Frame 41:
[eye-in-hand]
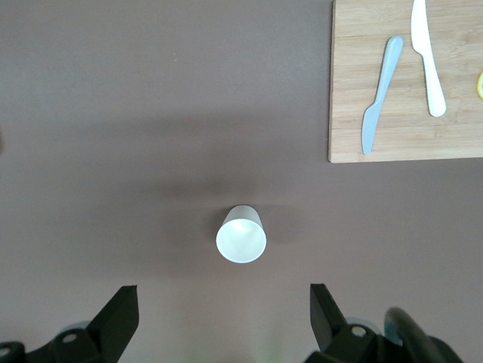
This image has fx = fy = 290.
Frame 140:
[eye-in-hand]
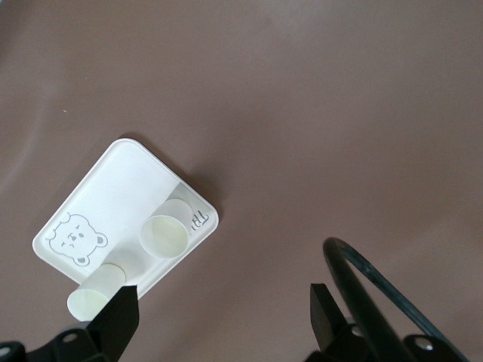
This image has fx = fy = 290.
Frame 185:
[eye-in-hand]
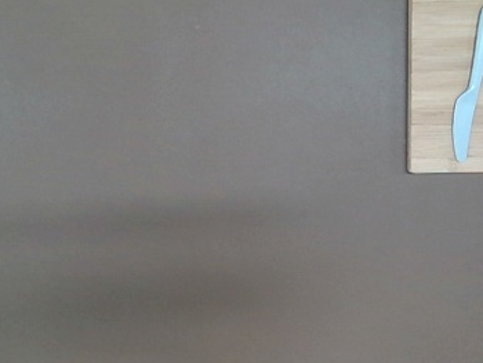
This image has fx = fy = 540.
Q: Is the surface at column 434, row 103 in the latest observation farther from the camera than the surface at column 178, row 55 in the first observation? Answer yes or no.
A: Yes
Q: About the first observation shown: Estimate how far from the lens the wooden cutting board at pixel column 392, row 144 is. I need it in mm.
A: 462 mm
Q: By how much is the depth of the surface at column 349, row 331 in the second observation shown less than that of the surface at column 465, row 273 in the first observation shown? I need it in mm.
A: 435 mm
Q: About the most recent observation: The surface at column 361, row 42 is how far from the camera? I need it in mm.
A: 606 mm
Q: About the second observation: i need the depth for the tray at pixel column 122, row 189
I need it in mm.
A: 496 mm
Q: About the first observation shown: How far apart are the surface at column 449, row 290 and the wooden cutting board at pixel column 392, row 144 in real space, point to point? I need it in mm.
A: 318 mm
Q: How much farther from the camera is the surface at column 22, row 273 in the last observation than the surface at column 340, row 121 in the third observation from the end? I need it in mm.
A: 213 mm
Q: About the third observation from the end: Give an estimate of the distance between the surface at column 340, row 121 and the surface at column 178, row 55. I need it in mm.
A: 270 mm
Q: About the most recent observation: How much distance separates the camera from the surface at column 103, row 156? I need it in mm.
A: 645 mm
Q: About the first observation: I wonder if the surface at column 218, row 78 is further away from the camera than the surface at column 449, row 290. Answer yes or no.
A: No
